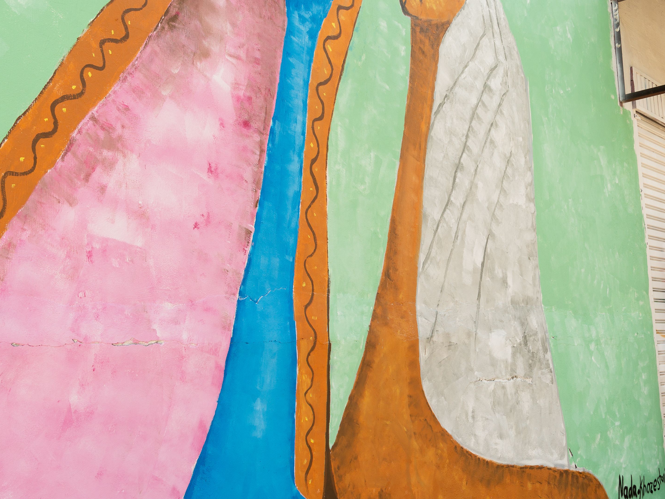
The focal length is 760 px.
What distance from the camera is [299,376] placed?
386 cm

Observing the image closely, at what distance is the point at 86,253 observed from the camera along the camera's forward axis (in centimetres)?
307

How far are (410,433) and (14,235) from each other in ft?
8.24

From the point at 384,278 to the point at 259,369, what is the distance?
1.08 meters

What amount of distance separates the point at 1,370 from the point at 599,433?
4.86m

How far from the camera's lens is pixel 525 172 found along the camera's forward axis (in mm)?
5740

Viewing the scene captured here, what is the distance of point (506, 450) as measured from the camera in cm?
512

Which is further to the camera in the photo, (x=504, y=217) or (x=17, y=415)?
(x=504, y=217)

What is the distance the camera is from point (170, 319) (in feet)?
10.9

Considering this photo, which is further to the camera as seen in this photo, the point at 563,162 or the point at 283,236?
the point at 563,162

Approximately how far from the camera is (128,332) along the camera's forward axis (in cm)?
318

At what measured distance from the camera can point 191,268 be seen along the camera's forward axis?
3442mm

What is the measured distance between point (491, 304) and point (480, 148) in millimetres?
1102

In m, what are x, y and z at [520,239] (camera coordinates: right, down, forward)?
(1.40, -0.07, 5.59)

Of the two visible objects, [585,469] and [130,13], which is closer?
[130,13]

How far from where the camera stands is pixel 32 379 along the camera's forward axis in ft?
9.40

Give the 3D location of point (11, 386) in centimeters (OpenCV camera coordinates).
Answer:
(-113, 48, 281)

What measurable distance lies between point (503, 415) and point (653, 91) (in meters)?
3.95

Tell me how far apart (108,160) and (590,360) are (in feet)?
14.8

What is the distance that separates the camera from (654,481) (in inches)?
272

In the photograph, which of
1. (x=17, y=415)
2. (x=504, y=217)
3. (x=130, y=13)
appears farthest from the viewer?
(x=504, y=217)

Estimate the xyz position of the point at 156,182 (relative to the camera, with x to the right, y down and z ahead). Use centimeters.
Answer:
(-75, -29, 333)

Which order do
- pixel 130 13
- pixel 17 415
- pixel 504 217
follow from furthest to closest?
pixel 504 217 > pixel 130 13 > pixel 17 415
